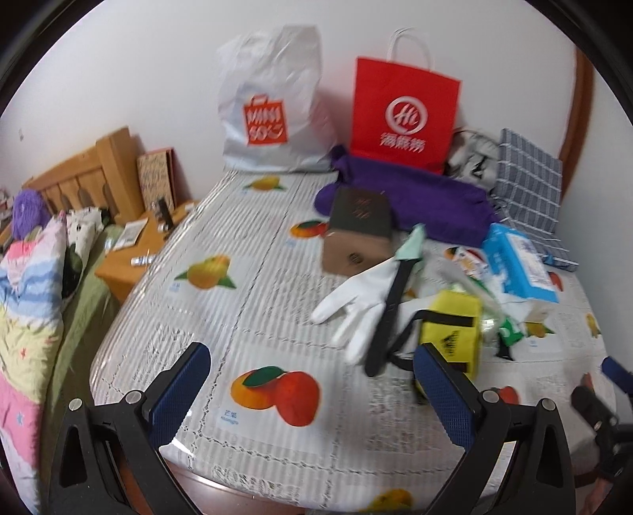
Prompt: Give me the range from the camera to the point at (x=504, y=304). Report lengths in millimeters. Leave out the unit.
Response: 257

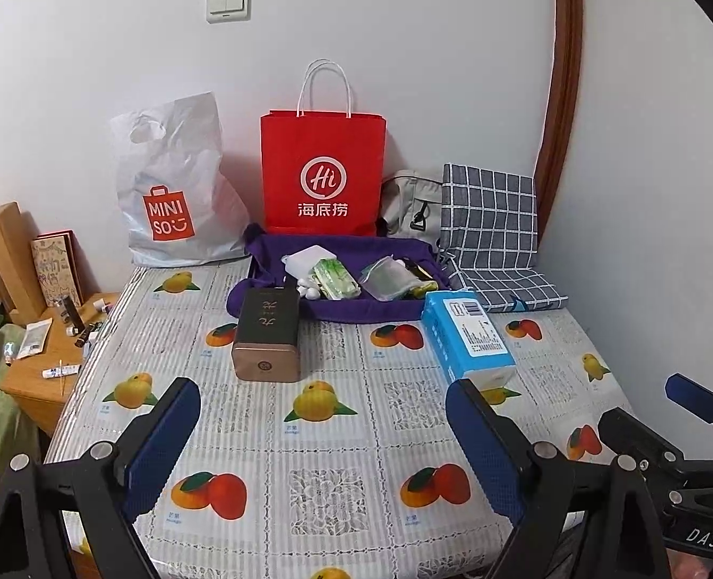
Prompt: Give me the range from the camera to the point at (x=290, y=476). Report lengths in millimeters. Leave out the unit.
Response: 304

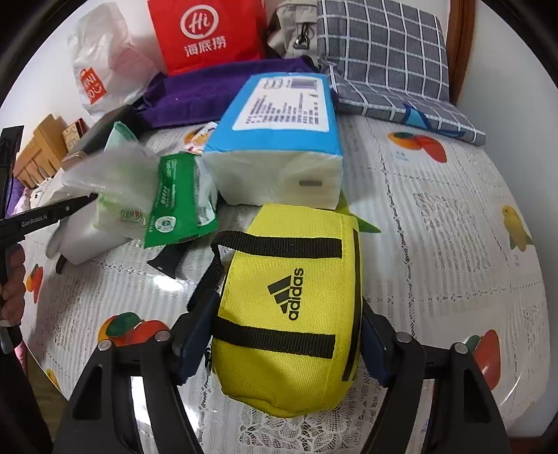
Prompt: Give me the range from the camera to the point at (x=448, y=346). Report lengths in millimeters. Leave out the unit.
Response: 97

